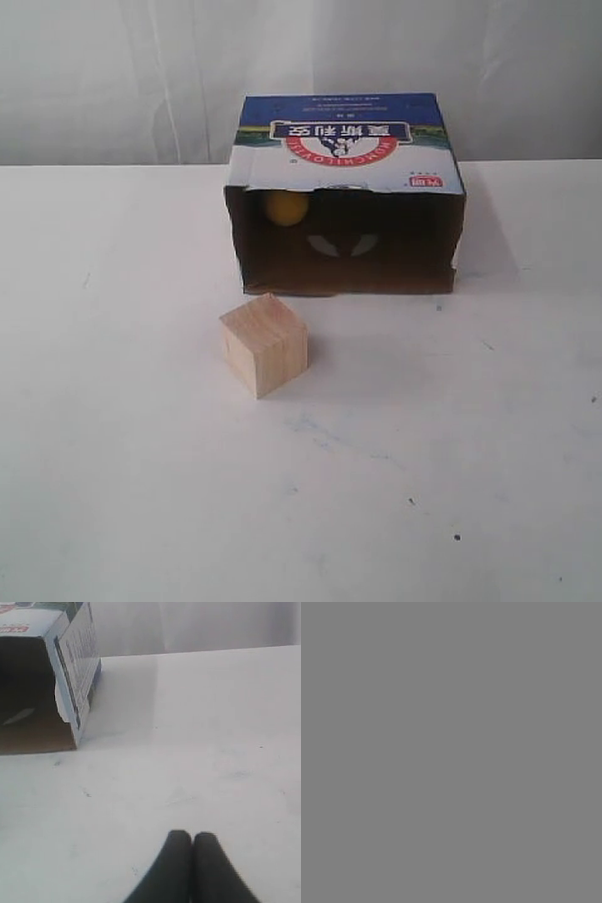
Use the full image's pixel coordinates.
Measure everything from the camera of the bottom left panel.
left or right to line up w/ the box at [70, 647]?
Left for the box at [70, 647].
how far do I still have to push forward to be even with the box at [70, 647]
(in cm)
38.3 cm from the fingertips.
